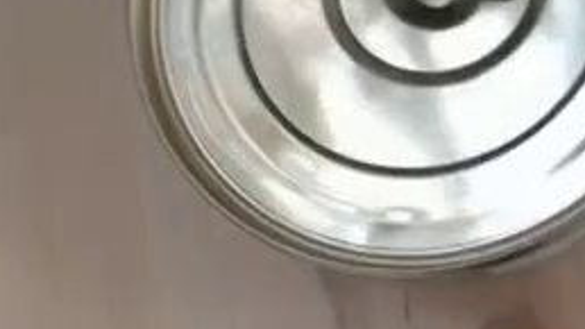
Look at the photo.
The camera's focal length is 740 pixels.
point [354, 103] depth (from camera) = 125 millimeters
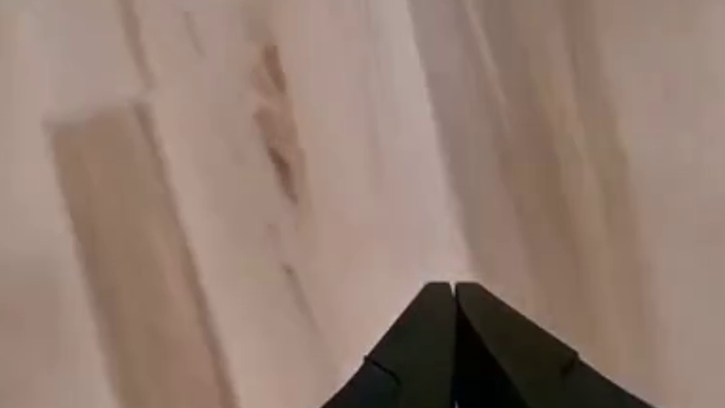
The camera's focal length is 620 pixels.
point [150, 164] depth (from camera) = 211 millimeters
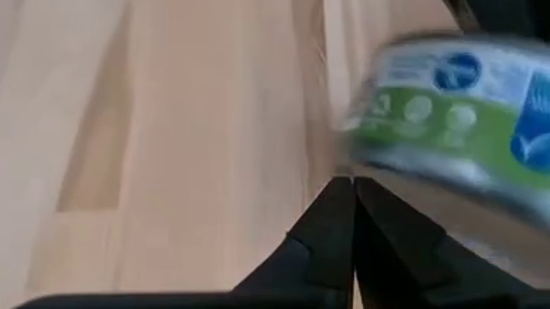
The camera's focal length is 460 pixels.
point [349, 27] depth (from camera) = 200 millimeters
